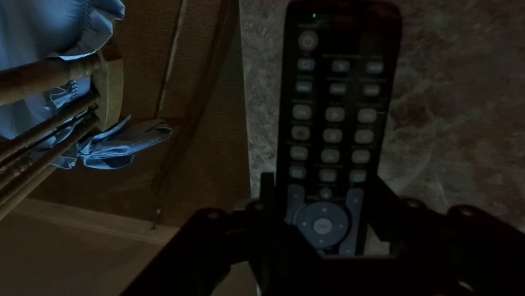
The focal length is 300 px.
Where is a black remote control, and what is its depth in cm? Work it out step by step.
Position in the image: (341, 33)
Edges: (279, 122), (384, 130)
Size in pixels = √((384 − 279)² + (130 − 122)²) = 105 px
Actual size ≈ 4.6 cm
Depth = focal length × actual size / size in pixels = 300 × 4.6 / 105 = 13.1 cm
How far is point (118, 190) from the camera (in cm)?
108.8
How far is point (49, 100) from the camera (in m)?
0.416
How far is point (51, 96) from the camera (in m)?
0.402
